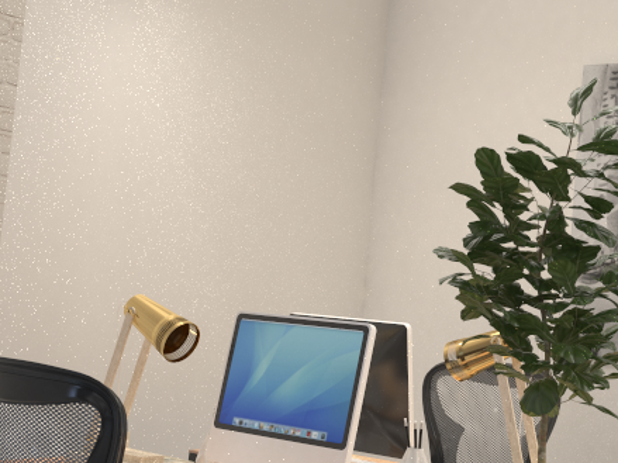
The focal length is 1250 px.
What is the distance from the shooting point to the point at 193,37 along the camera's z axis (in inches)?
193

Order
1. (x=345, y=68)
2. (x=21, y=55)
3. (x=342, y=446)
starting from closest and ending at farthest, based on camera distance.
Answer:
1. (x=342, y=446)
2. (x=21, y=55)
3. (x=345, y=68)

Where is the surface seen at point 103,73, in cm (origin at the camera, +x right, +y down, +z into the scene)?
(-74, -57, 457)

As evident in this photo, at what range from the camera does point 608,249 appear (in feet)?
16.1

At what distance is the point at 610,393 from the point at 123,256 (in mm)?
1967

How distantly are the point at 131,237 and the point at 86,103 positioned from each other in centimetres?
53

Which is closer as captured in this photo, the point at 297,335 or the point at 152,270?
the point at 297,335

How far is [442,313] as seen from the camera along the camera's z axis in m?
5.45

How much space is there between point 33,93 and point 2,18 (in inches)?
10.6

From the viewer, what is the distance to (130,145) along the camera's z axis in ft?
15.3

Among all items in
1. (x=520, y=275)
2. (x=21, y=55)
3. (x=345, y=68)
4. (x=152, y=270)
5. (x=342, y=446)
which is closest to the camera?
(x=520, y=275)

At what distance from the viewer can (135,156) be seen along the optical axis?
185 inches

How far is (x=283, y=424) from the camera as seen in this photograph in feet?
10.9

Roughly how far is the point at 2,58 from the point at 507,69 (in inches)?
86.0

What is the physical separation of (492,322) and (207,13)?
2.74m

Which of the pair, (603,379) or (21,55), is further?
(21,55)

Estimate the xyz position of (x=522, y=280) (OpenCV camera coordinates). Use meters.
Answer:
(0.90, 0.21, 5.20)

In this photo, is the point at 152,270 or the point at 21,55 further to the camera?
the point at 152,270

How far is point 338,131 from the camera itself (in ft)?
18.3

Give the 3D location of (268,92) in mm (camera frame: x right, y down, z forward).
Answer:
(-168, -581, 5219)

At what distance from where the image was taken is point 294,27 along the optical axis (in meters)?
5.33

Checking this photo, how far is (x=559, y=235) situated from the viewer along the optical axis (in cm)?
259

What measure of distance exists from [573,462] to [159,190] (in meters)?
1.96
